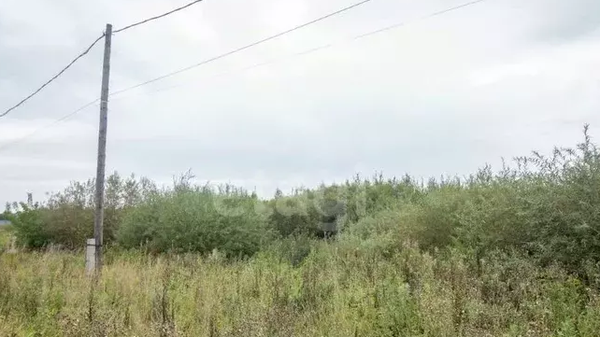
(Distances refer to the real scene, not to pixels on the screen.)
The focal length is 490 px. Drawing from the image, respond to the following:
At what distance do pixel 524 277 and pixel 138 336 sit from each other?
5741 mm

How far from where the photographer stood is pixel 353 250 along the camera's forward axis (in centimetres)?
1283

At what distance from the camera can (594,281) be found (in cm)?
747

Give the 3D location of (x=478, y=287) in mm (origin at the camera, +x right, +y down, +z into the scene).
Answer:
(2585, 1739, 7027)

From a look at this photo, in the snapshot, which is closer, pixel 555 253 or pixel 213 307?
pixel 213 307

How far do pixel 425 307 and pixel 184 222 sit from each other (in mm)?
10321

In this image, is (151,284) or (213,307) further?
(151,284)

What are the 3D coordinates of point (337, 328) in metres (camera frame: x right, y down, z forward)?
(0.49, 2.10, 6.25)

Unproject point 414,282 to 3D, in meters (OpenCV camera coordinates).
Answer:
(1.88, 1.89, 7.95)

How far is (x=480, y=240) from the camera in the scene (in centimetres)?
1023

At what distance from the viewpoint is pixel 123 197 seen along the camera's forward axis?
20.5m

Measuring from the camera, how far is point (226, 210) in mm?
15223

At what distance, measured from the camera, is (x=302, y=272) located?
34.1 ft

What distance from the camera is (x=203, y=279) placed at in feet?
29.8

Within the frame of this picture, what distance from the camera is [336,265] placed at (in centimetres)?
1063

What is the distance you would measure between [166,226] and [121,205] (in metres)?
6.06

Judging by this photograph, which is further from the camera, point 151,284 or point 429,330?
point 151,284

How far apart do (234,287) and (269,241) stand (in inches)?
294

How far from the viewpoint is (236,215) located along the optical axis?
15345 mm

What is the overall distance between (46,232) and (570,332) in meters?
19.5

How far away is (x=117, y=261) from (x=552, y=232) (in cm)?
1014

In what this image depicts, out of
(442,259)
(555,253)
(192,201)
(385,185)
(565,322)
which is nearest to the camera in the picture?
(565,322)

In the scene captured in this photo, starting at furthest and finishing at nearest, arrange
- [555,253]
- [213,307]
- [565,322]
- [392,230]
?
[392,230]
[555,253]
[213,307]
[565,322]
